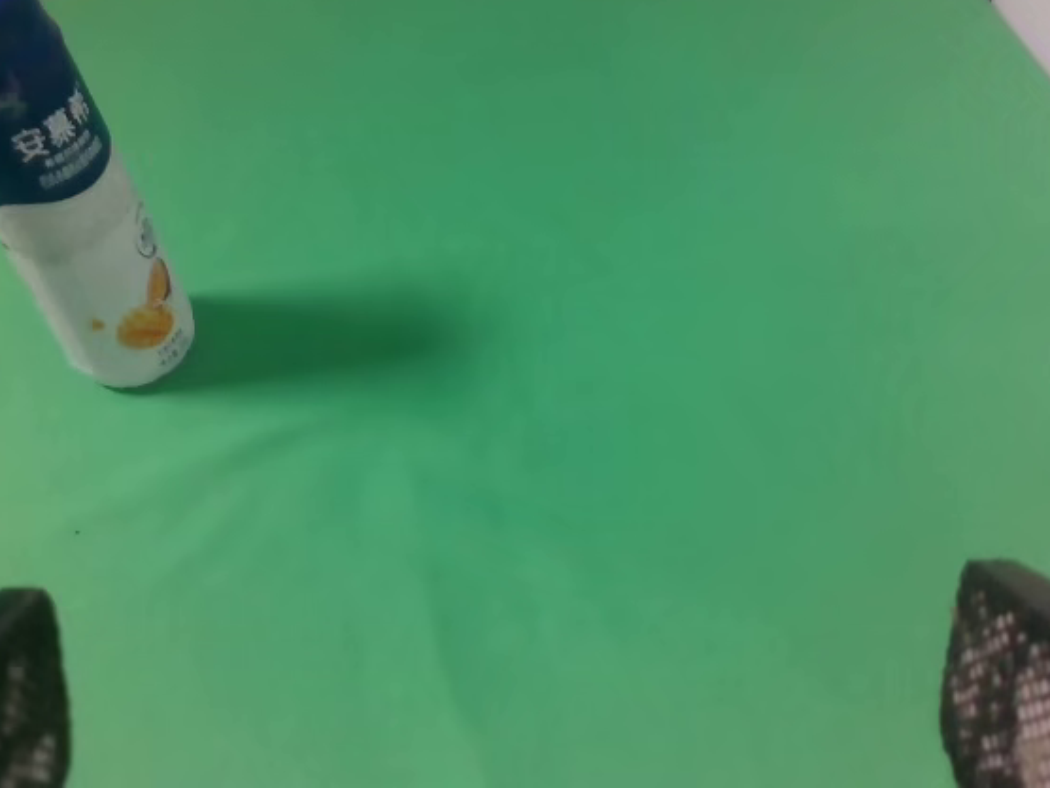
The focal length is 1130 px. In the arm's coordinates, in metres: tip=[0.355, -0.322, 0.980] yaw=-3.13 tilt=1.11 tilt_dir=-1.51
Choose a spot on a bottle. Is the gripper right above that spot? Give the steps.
Bottle: pixel (4, 93)
Spot straight below the gripper: below the picture
Offset right in the picture ~ -0.140 m
Offset up in the picture ~ 0.216 m
Picture right, in the arm's axes = (cos(yaw), sin(yaw)) = (cos(-3.13), sin(-3.13)) = (-1.000, -0.012)
Picture up, in the arm's axes = (-sin(yaw), cos(yaw)) = (0.012, -1.000)
Move = offset right * picture right + offset up * picture up = -0.140 * (-1.000, -0.012) + 0.216 * (0.012, -1.000) = (0.143, -0.214) m
Target = tip + move = (0.355, -0.322) + (0.143, -0.214) = (0.498, -0.536) m
Distance to move = sqrt(0.143**2 + (-0.214)**2) = 0.257 m
Lined up (within 0.02 m)? 0.257 >= 0.02, so no
